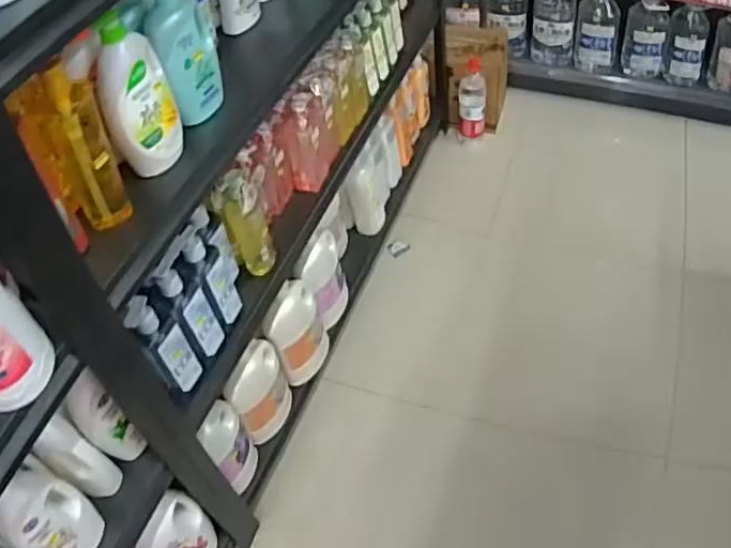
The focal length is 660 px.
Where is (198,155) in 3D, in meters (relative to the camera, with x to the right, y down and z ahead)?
(-0.242, -0.169, 0.924)

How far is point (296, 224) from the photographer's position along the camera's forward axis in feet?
4.203

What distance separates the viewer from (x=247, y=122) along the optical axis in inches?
39.53

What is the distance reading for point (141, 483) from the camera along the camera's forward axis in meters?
0.934

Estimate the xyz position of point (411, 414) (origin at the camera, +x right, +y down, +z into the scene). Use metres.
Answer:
(0.107, 0.333, 1.527)

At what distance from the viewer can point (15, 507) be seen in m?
0.715

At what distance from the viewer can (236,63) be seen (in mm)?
1106

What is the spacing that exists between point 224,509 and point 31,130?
0.806m

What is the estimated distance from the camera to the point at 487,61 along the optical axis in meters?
1.883

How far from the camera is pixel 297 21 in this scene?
1190 mm

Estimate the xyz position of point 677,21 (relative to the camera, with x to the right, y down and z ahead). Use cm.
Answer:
(100.3, -77.2, 181.3)

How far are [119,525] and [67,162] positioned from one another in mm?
534

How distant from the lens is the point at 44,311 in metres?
0.693

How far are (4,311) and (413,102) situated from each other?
142.4 cm

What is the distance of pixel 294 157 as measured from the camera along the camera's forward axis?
4.075 feet
